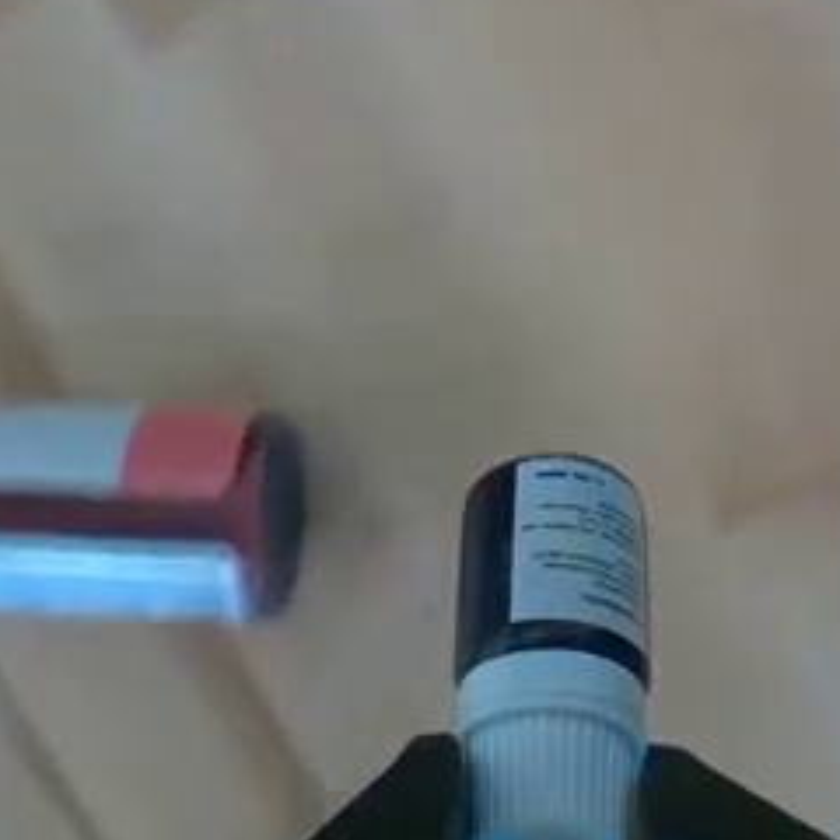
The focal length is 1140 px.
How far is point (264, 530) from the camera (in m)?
0.196
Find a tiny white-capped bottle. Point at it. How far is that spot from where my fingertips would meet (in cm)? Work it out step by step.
Where the fingertips would meet: pixel (550, 784), depth ≈ 11.0 cm
Tiny white-capped bottle: pixel (551, 617), depth ≈ 11.7 cm
Forward = object depth - fingertip depth = 11.7 - 11.0 = 0.7 cm
Right of the fingertips ≈ 0.1 cm
Down from the fingertips ≈ -1.6 cm
Straight-line distance = √(forward² + right² + down²) = √(0.7² + 0.1² + (-1.6)²) = 1.7 cm
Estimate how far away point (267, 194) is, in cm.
22.1
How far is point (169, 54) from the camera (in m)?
0.219
